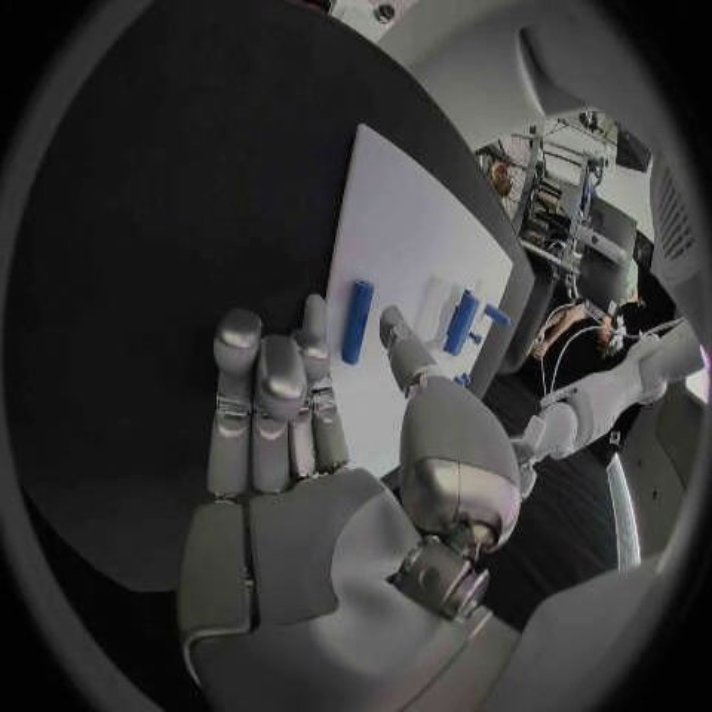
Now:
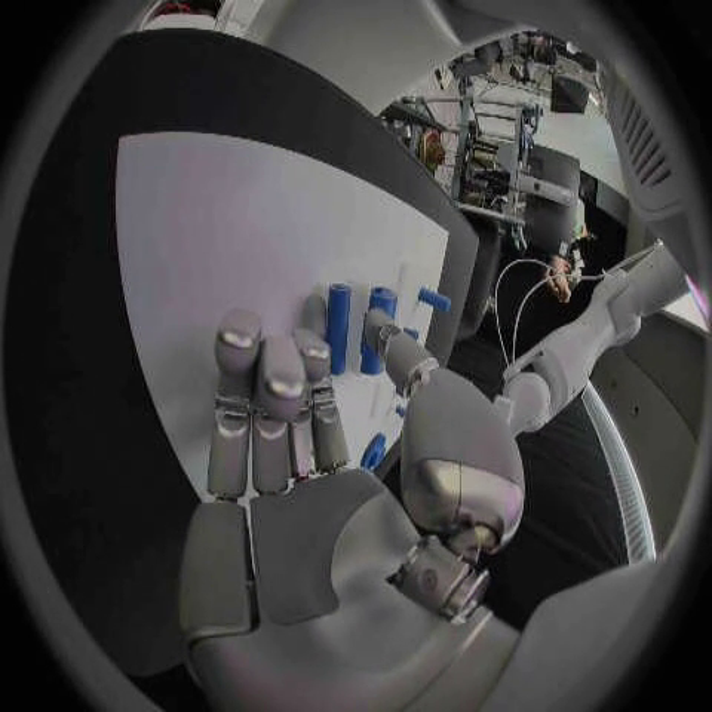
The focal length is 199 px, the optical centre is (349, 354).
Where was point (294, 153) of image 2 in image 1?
[439, 176]
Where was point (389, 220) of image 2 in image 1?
[478, 239]
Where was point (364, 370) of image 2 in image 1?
[447, 343]
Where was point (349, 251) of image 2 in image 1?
[453, 253]
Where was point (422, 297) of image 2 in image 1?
[486, 310]
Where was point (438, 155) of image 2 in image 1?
[505, 187]
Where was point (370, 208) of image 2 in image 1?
[469, 227]
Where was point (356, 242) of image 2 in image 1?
[458, 248]
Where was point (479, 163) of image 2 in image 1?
[543, 204]
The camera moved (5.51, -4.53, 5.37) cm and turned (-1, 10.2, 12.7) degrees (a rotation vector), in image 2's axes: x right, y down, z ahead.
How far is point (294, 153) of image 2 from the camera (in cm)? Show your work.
In image 1: (439, 176)
Lens distortion: too large to triangulate
Depth ≈ 8.9 cm
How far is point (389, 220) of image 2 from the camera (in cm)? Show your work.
In image 1: (478, 239)
Lens distortion: too large to triangulate
Depth ≈ 16.8 cm
